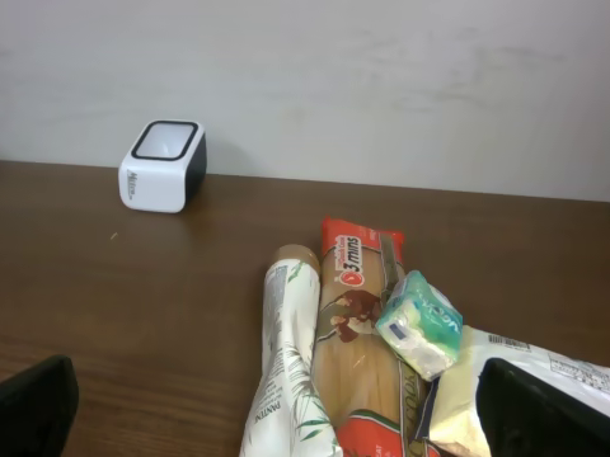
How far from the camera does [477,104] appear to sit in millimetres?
559

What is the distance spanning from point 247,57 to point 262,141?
4.67 inches

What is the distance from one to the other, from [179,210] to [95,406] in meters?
0.28

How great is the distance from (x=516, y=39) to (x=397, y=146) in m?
0.19

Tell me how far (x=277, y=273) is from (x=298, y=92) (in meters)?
0.33

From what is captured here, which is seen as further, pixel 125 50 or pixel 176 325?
pixel 125 50

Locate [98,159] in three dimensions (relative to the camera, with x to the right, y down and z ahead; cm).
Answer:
(-33.8, -11.3, 65.0)

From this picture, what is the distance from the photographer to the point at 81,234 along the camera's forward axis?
1.542 feet

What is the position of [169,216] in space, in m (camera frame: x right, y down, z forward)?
(-0.173, -0.015, 0.516)

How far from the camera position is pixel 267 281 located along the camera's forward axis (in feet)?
1.12

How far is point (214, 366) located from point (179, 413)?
0.04 metres

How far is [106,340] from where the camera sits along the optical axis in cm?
32.7

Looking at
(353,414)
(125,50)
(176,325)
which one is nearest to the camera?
(353,414)

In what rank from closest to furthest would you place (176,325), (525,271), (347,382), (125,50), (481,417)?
(481,417) < (347,382) < (176,325) < (525,271) < (125,50)

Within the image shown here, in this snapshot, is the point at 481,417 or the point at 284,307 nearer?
the point at 481,417

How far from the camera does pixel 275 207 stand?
550 millimetres

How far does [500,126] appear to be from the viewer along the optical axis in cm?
57.1

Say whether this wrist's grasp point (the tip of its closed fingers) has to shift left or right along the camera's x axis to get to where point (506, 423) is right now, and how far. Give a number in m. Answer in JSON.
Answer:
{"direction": "right", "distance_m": 0.048}

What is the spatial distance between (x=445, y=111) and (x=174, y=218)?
0.39m

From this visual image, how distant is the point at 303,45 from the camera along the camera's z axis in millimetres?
540

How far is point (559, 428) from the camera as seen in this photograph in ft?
0.24

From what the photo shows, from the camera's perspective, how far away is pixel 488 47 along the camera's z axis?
0.52 metres

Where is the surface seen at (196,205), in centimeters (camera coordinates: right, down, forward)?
(-14.6, -3.2, 54.4)

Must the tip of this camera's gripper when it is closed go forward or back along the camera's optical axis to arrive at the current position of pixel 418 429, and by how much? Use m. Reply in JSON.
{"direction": "forward", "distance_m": 0.138}

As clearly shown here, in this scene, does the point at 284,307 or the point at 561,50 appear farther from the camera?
the point at 561,50

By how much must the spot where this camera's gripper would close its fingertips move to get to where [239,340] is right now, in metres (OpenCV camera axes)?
(-0.047, 0.058, 0.241)

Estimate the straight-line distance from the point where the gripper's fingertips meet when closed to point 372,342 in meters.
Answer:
0.20
